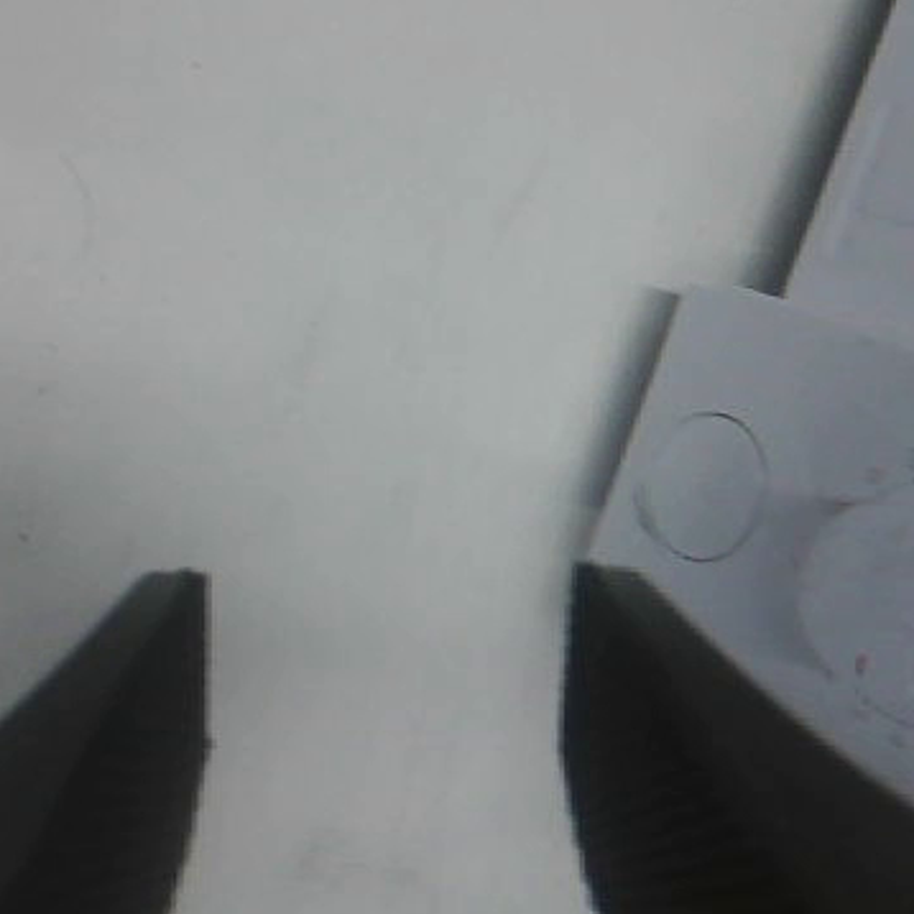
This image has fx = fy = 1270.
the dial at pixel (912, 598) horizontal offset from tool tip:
10.1 centimetres right
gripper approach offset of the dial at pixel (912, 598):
10.5 centimetres
